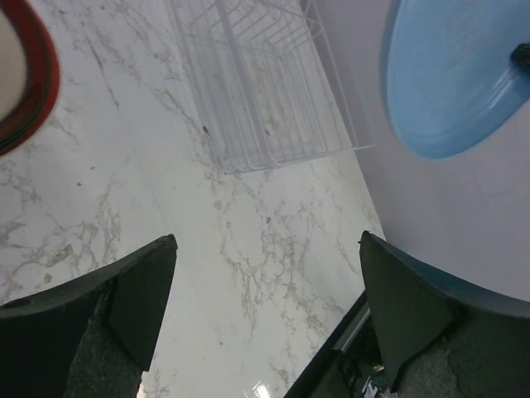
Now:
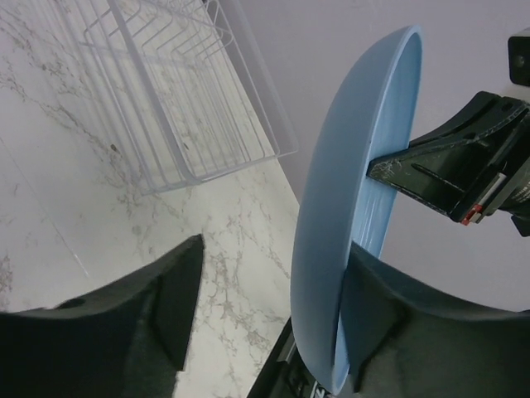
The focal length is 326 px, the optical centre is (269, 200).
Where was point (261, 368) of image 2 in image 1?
[316, 352]
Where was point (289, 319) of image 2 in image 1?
[350, 310]
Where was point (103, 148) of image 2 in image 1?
[197, 129]
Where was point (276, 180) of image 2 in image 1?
[350, 173]
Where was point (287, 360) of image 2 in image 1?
[343, 350]
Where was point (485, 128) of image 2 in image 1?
out of view
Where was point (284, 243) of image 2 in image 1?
[352, 236]
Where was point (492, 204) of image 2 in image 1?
moved
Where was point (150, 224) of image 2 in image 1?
[229, 201]
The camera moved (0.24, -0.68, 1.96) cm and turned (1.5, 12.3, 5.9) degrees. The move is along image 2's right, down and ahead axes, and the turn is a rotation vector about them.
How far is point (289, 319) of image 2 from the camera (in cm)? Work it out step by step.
Match in image 1: (350, 310)
Lens distortion: small
Without the rotation = (350, 310) rotated by (-1.5, -12.3, -5.9) degrees = (290, 311)
Shift in y = 311 - 319 = -8 px, too small to triangulate
Estimated depth ≈ 60.4 cm
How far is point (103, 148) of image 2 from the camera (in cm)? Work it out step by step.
Match in image 1: (197, 129)
Lens distortion: small
Without the rotation = (197, 129) rotated by (-1.5, -12.3, -5.9) degrees = (112, 145)
Shift in x = 112 - 103 = 9 px, too small to triangulate
Estimated depth ≈ 39.2 cm
